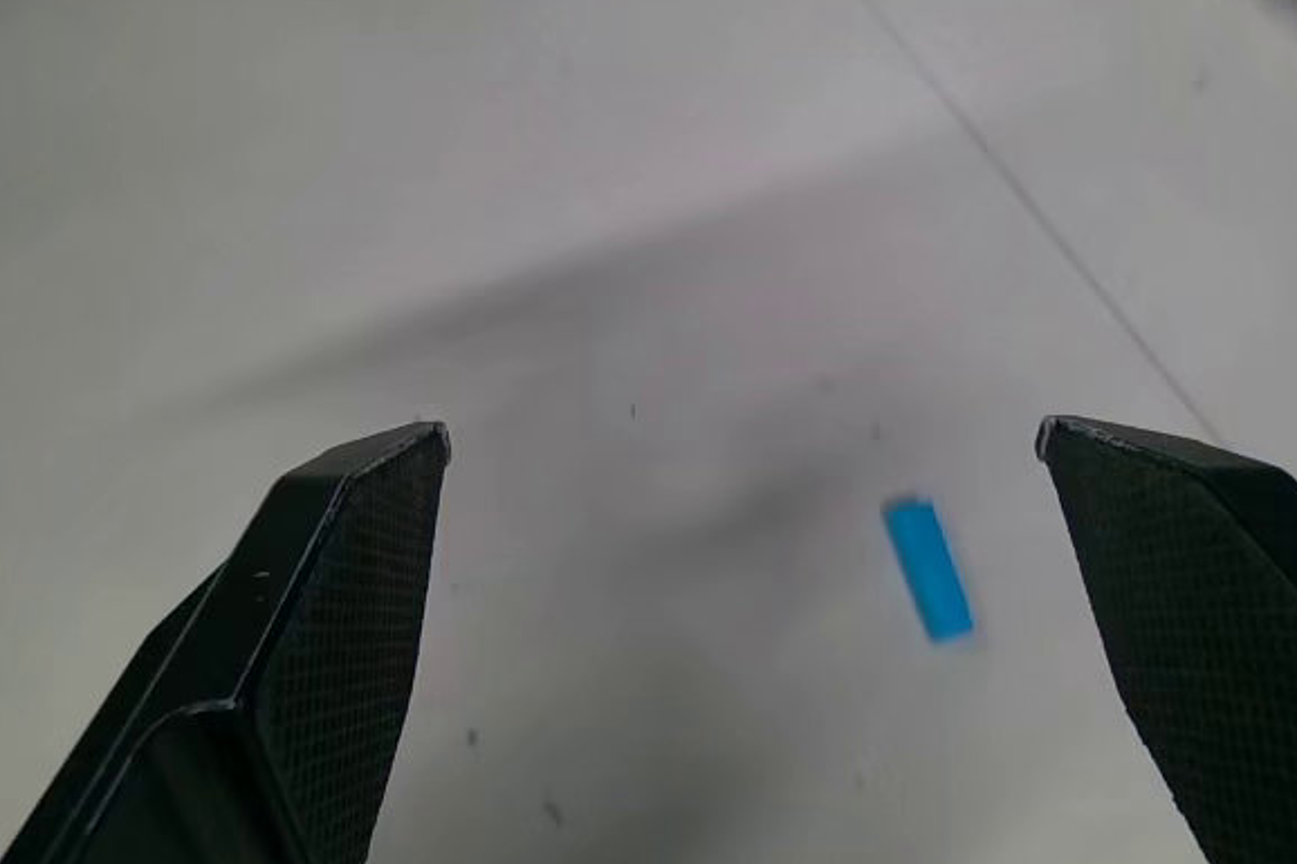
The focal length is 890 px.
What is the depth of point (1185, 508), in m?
0.076
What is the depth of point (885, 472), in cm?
22.4
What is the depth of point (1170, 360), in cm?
27.6
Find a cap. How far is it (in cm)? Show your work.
Pixel: (930, 566)
Opposite edges: (903, 497), (956, 640)
Size in the image = √((956 − 903)² + (640 − 497)²) = 153 px
Actual size ≈ 3.6 cm
Depth = focal length × actual size ÷ size in the image = 890 × 3.6 ÷ 153 = 20.9 cm
